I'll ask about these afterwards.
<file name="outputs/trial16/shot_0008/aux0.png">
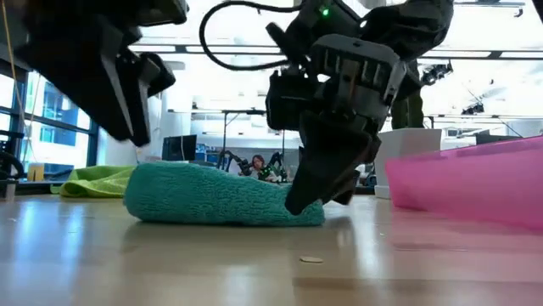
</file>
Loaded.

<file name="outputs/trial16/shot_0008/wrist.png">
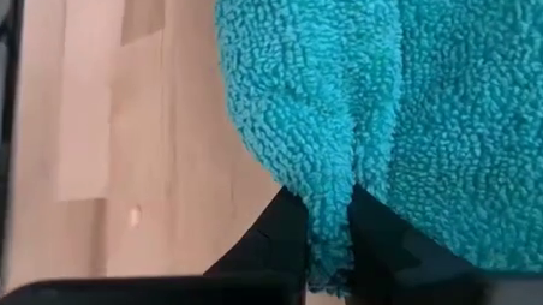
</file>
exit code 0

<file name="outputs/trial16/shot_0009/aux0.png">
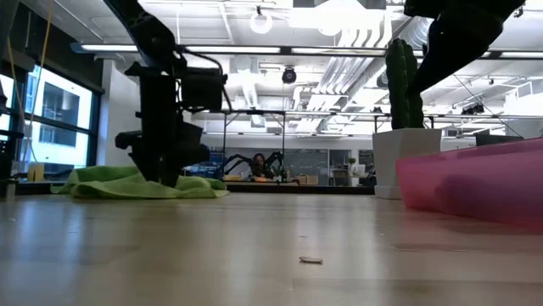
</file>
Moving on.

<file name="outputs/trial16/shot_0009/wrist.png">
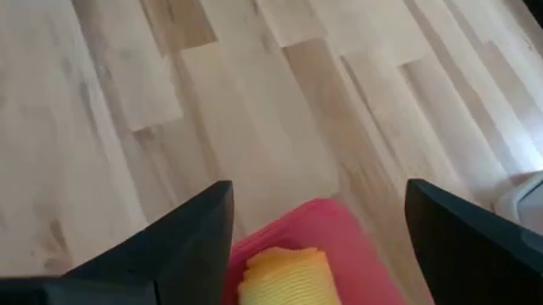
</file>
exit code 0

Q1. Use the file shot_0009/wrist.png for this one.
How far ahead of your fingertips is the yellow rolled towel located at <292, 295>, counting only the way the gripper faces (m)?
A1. 0.057 m

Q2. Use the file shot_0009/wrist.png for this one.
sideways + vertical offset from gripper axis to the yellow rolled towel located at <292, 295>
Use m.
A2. Left by 0.007 m, down by 0.090 m

